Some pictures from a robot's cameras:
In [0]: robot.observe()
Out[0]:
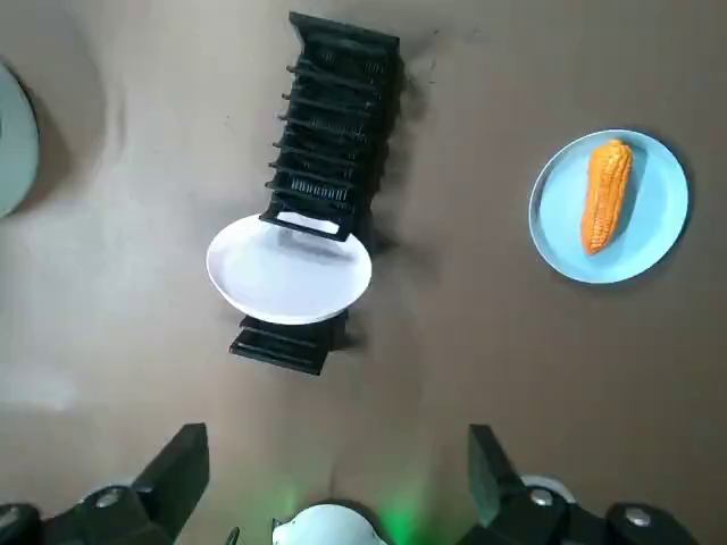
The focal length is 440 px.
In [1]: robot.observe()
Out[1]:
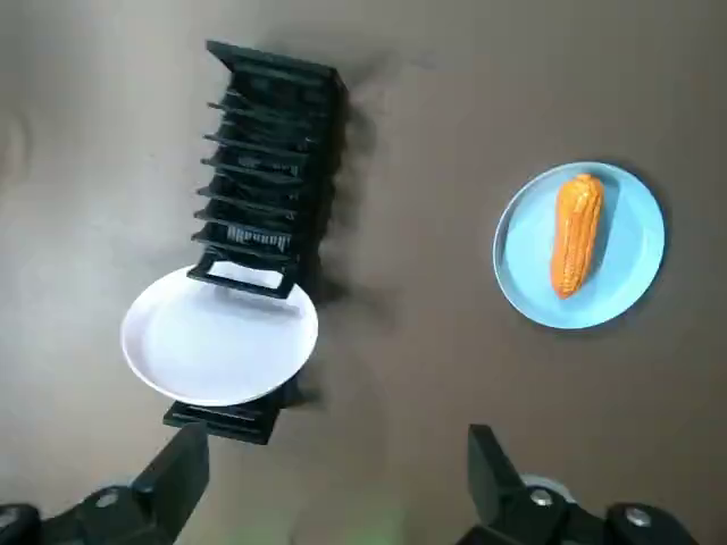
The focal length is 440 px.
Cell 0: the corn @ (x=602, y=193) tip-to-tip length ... 128 millimetres
